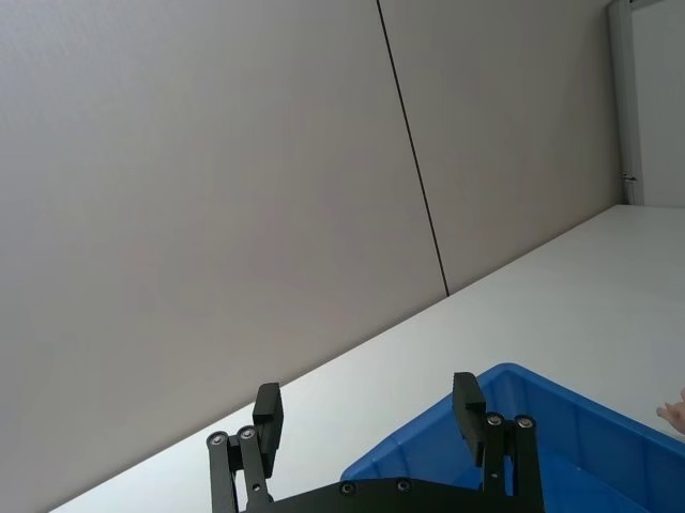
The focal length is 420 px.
In camera coordinates, pixel (664,37) has a depth of 621 mm.
The range from the camera to pixel (582,68) is 689 mm.
Checking pixel (502,270) against pixel (359,46), the farther from the camera turns out to be pixel (502,270).
Relative to the camera, pixel (531,145) sits at a depth of 674 mm.
Of pixel (14,94) and pixel (224,386), the one sitting further away is pixel (224,386).
